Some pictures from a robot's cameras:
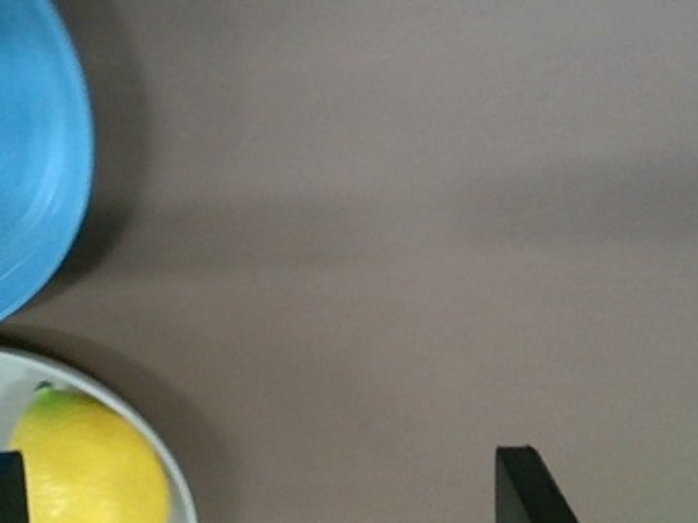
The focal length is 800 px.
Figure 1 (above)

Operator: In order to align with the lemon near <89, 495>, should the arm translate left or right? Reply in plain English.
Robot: left
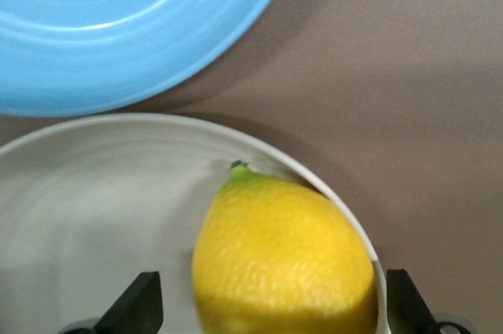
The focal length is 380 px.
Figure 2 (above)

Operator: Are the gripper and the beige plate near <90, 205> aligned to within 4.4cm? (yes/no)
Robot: no
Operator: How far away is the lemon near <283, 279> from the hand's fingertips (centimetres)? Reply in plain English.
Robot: I'd put it at 4.4cm.
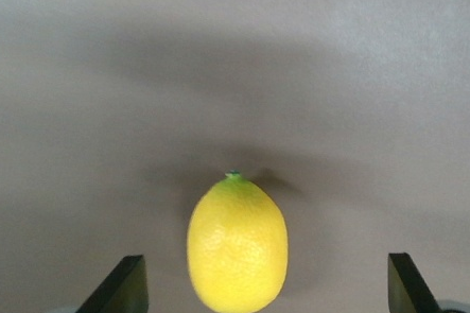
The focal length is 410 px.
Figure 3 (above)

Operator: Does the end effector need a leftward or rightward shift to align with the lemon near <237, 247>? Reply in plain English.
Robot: Left, I think.
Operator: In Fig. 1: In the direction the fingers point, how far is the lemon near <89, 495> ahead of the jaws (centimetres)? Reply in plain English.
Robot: 14.3cm or so.
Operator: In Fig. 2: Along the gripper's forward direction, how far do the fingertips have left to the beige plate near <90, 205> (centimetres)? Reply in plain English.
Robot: The beige plate near <90, 205> is 1.2cm ahead.
